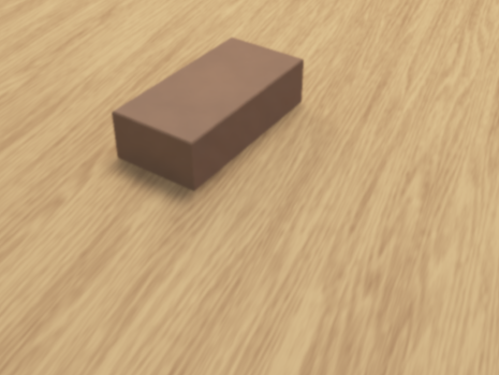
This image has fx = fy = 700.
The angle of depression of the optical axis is 38°.
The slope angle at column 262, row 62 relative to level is 0°.
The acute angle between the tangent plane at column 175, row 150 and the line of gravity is 0°.
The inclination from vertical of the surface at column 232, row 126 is 0°.
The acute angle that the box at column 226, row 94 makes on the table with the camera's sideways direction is 56°.
